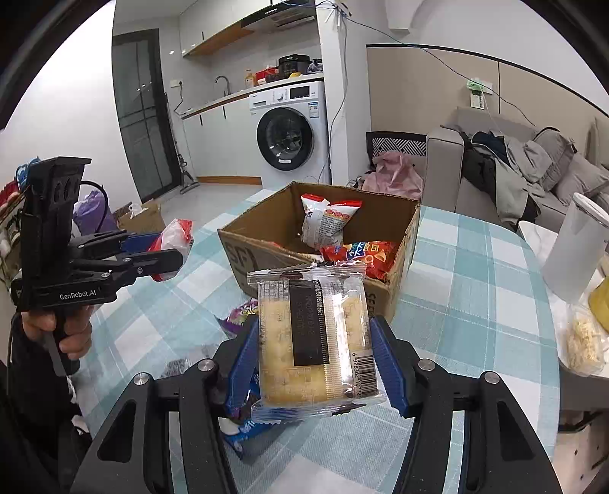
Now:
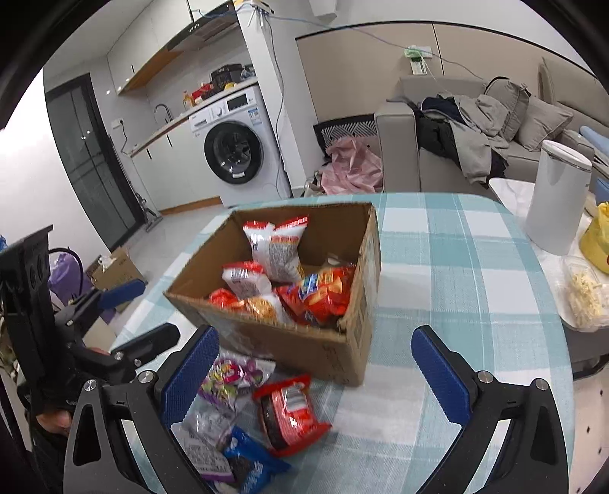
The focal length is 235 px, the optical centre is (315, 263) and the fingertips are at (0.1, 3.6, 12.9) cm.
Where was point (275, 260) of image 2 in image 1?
[324, 230]
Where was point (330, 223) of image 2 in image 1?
[380, 210]
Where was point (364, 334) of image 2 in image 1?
[394, 302]
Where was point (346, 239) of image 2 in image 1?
[389, 226]
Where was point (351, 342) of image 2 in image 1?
[390, 294]
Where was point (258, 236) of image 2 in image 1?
[314, 206]
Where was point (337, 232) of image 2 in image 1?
[382, 219]
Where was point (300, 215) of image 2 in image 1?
[355, 198]
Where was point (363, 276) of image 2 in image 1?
[405, 251]
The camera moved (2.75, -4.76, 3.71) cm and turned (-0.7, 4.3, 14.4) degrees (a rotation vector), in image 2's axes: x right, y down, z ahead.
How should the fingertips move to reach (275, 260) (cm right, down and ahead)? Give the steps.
Same point in image 1: (324, 230)
Lens distortion: small
Without the rotation = (324, 230) rotated by (0.7, -4.3, -14.4) degrees = (298, 228)
Parallax in y = 228 - 260 = -32 px
Pixels from centre = 228 - 263 = -35 px
Depth = (focal length * move down - pixels from centre * move ahead) / parallax = (235 * (-4.76) - (-35) * 3.71) / (-32) = (-1118.6 - (-129.85)) / (-32) = -988.75 / (-32) = 30.9 cm
Right of the camera = (x - centre x) * depth / focal length = (275 - 315) * 30.9 / 235 = -5.3 cm
Down from the camera = (y - centre y) * depth / focal length = (260 - 263) * 30.9 / 235 = -0.4 cm
Offset = (right, down, depth) - fingertips = (-5.3, -0.4, 30.9) - (0.1, 3.6, 12.9) = (-5.4, -4.0, 18.0) cm
Between the fingers? no
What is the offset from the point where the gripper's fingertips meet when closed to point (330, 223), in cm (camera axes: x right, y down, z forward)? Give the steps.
Same point in image 1: (380, 210)
Lens distortion: too large to triangulate
Estimated depth: about 29.9 cm
Right of the camera = (x - centre x) * depth / focal length = (330 - 315) * 29.9 / 235 = 1.9 cm
Down from the camera = (y - centre y) * depth / focal length = (223 - 263) * 29.9 / 235 = -5.1 cm
Offset = (right, down, depth) - fingertips = (1.9, -5.1, 29.9) - (0.1, 3.6, 12.9) = (1.8, -8.7, 17.0) cm
Between the fingers? no
